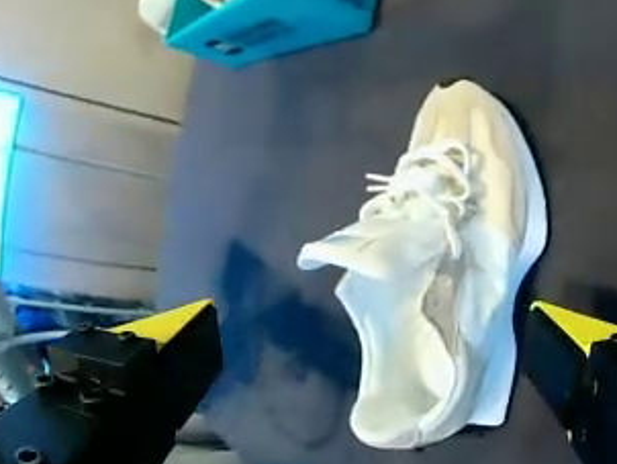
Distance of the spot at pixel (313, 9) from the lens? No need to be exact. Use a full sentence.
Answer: From the viewpoint of this photo, the spot at pixel (313, 9) is 42 cm away.
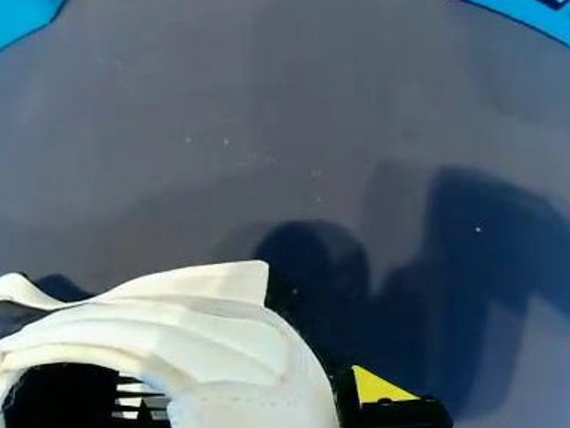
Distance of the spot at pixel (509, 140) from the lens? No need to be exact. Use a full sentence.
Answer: From the viewpoint of this photo, the spot at pixel (509, 140) is 20 cm away.
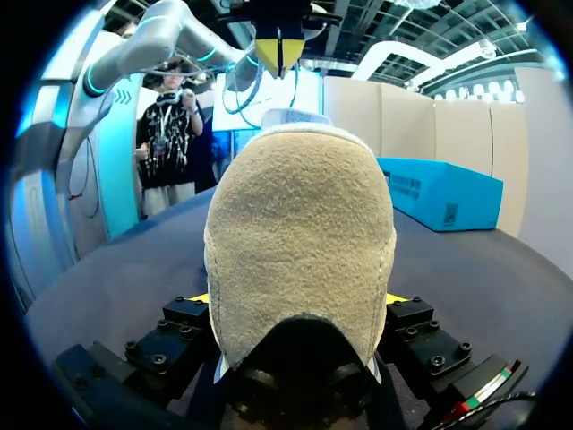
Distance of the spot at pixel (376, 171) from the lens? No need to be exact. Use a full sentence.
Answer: From the viewpoint of this photo, the spot at pixel (376, 171) is 6 cm away.
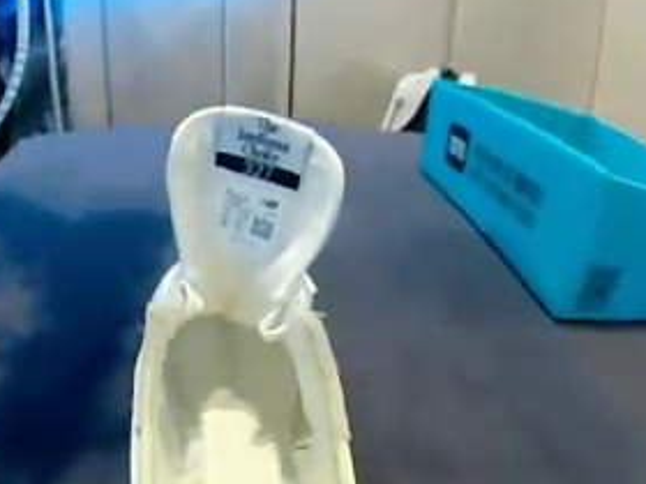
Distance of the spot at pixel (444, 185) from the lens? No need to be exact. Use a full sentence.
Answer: From the viewpoint of this photo, the spot at pixel (444, 185) is 63 cm away.
